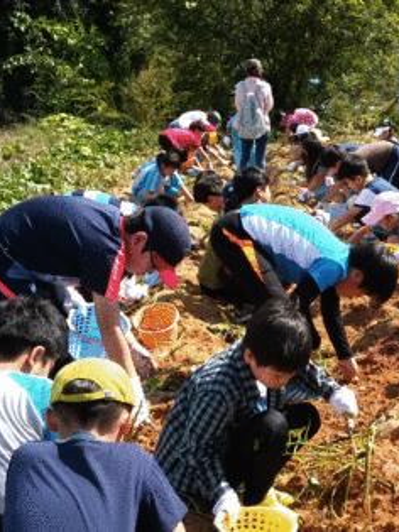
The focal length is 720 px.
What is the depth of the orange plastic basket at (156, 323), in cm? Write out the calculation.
Endpoints: (156, 302), (156, 348)
Actual size: about 28.5 cm
Size in pixels = 348 - 302 = 46 px
Distance from the camera = focal length * actual size / size in pixels = 720 * 28.5 / 46 = 446.1 cm
